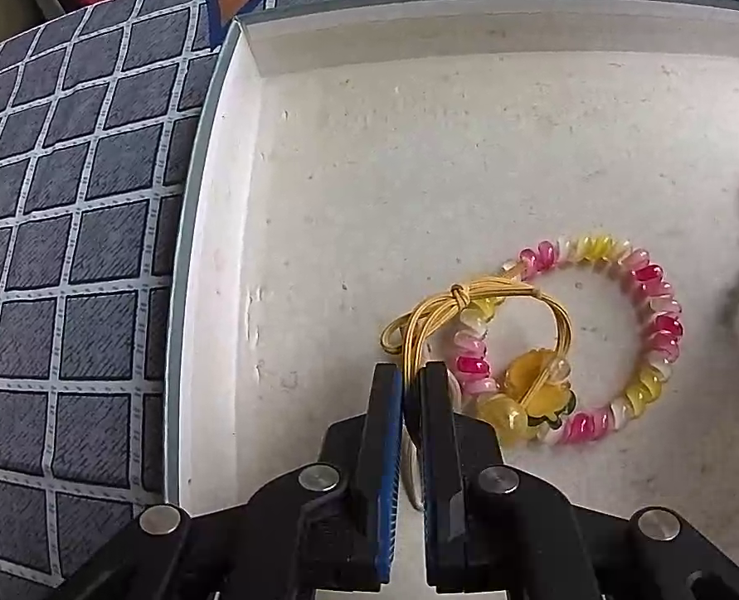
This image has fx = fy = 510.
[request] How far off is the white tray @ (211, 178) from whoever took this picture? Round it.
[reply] 16 centimetres
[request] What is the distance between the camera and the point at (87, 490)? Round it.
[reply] 16 centimetres
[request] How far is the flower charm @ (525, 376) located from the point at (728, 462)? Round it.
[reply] 7 centimetres
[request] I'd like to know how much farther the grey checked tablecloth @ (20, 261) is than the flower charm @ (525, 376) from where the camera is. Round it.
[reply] 5 centimetres
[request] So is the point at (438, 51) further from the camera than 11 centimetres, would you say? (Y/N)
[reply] Y
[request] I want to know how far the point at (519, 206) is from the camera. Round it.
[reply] 16 centimetres
